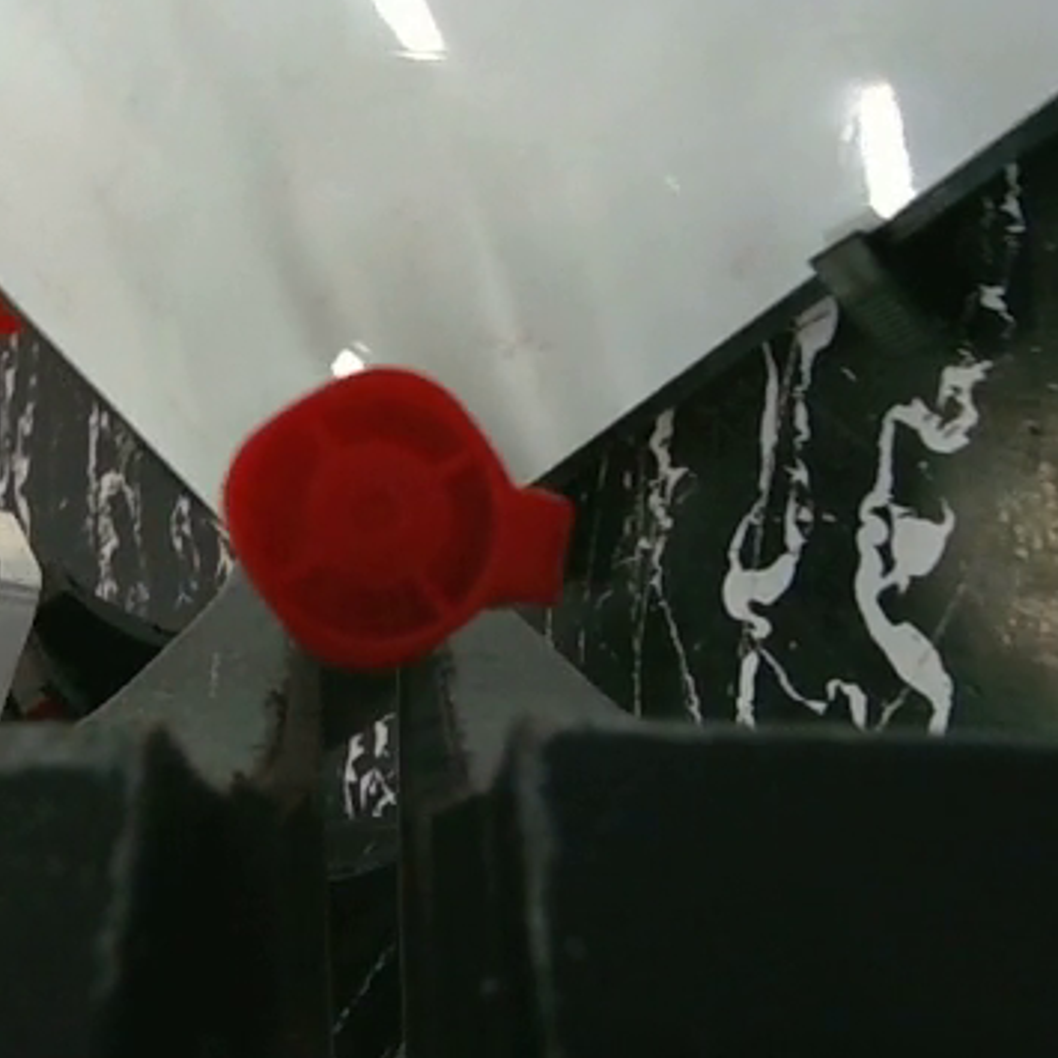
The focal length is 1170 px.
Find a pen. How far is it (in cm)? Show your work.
Position in the image: (379, 520)
Endpoints: (337, 380), (446, 635)
Size in pixels = √((446 − 337)² + (635 − 380)²) = 277 px
Physical size ≈ 1.8 cm
Distance from the camera = focal length × physical size ÷ size in pixels = 1170 × 1.8 ÷ 277 = 7.6 cm
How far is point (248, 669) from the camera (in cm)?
9.0
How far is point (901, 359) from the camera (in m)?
0.279
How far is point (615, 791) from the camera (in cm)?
3.4
